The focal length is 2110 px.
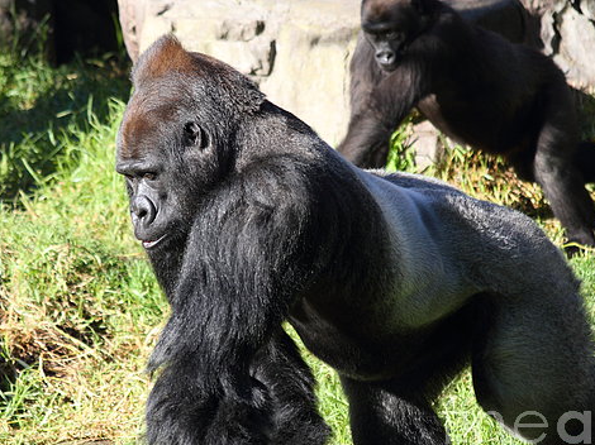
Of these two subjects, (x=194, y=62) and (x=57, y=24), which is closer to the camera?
(x=194, y=62)

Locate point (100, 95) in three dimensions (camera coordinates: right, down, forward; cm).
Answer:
(-152, -98, 1637)

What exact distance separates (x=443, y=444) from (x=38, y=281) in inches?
172

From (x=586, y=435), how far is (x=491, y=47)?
6178mm

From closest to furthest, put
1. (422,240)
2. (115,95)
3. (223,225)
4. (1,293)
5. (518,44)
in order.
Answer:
(223,225) < (422,240) < (1,293) < (518,44) < (115,95)

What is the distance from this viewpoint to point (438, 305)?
642cm

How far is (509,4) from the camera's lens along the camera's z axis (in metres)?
14.1

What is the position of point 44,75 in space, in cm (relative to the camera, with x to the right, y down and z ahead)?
(-207, -121, 1734)

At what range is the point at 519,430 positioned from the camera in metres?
6.66

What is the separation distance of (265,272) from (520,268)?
4.56ft

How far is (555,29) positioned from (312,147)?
9.54 m

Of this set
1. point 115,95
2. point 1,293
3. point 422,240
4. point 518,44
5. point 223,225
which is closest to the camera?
point 223,225

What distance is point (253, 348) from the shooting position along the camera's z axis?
541 cm

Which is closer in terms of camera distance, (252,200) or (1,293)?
(252,200)

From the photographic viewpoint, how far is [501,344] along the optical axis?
642 centimetres

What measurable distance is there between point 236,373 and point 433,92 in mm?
7290

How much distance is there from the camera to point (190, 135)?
5764 mm

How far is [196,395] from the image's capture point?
531 centimetres

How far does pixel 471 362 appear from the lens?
670cm

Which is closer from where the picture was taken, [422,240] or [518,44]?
[422,240]

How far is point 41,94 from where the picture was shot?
1685 centimetres

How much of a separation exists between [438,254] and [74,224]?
6.87 metres

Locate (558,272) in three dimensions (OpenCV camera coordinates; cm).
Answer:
(82, 16, 666)
